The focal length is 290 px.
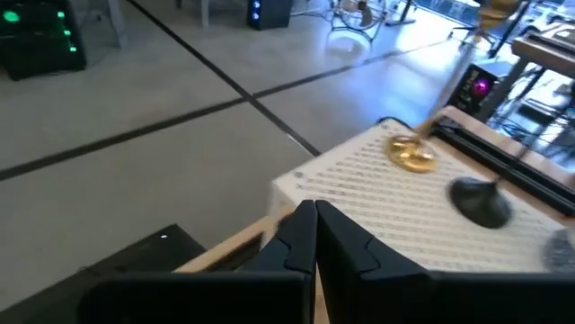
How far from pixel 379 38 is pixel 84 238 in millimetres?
4042

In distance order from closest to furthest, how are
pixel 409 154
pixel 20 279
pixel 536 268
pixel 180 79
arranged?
pixel 536 268 → pixel 409 154 → pixel 20 279 → pixel 180 79

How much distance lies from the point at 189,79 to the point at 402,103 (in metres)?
1.906

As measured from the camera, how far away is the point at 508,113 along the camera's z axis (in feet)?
8.046

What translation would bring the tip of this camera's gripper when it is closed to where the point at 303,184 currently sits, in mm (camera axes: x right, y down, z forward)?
(5, 2, 211)

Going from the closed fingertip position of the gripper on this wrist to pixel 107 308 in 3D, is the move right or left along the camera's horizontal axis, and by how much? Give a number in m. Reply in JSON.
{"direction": "left", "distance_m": 0.033}

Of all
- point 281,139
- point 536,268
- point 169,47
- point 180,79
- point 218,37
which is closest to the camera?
point 536,268

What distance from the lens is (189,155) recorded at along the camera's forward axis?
5.682ft

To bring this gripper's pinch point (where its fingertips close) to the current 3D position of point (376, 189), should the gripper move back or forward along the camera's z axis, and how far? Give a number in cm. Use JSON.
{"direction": "forward", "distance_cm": 22.5}

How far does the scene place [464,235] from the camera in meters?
0.307

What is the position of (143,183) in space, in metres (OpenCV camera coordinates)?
(-0.765, 0.096, 1.516)

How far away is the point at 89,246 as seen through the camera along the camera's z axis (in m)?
1.222

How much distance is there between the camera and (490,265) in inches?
11.24

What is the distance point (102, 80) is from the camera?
2.161 metres

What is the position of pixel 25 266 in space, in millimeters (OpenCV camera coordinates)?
(-1026, 396, 1120)

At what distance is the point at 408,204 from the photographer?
326 mm

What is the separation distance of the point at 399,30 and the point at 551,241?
483.1cm

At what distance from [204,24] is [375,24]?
2359 millimetres

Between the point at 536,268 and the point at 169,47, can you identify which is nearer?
the point at 536,268

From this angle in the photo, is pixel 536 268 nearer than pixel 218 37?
Yes

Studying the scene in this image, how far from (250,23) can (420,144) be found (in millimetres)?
3783

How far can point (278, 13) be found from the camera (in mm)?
3656

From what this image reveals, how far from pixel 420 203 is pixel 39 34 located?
9.076ft

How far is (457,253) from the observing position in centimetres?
28.9

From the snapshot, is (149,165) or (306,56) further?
(306,56)

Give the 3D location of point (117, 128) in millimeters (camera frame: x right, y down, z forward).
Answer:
(-1069, -226, 1794)

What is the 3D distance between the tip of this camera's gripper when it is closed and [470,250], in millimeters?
263
